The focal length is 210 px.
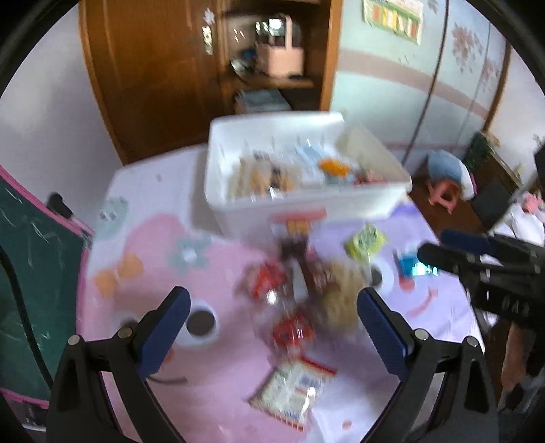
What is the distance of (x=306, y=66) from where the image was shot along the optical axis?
73.2cm

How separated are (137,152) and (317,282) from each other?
5.272 ft

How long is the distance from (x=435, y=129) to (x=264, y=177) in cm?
156.8

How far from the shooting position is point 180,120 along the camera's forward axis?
1.206 meters

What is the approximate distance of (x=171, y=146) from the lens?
4.390ft

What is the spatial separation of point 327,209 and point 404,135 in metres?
1.238

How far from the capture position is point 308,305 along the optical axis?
22.5 cm

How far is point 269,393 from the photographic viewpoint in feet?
0.601

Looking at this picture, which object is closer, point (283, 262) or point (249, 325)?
point (249, 325)

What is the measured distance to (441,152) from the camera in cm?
114.5

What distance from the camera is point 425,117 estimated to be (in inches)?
37.10

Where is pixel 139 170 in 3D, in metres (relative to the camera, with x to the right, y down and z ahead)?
(-0.323, -0.149, 0.426)

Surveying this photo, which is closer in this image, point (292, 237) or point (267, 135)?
point (292, 237)

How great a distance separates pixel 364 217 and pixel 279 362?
255 mm

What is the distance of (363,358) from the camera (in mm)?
210

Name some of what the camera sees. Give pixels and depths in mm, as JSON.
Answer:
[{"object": "green pack", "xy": [364, 244], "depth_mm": 290}, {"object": "blue pack", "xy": [414, 268], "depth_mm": 263}, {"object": "white pack", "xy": [293, 388], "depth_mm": 185}, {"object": "white bin", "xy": [307, 204], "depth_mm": 266}]

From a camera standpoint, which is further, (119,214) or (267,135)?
(267,135)

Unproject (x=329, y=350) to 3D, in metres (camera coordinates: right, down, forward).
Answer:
(0.071, 0.146, 0.220)
